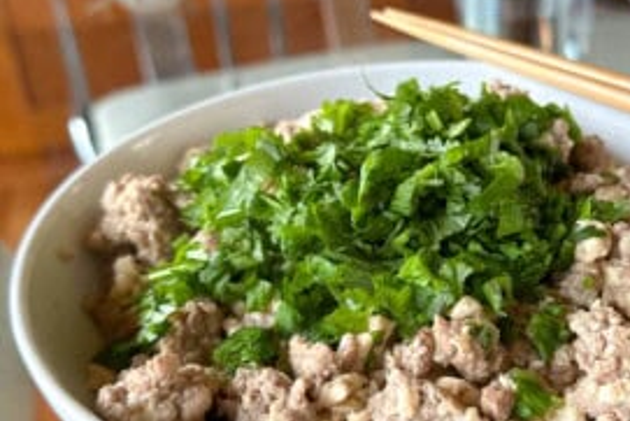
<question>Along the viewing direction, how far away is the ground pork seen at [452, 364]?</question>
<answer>Approximately 42.2 cm.</answer>
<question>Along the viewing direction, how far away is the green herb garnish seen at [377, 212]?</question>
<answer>Approximately 45.4 cm.</answer>
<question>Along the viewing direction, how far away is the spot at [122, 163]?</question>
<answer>Approximately 51.5 cm.</answer>
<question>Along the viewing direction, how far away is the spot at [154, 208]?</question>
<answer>Approximately 48.3 cm.</answer>
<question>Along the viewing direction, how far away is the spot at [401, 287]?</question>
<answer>Approximately 43.6 cm.</answer>
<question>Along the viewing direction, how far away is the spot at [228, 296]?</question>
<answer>Approximately 45.5 cm.</answer>
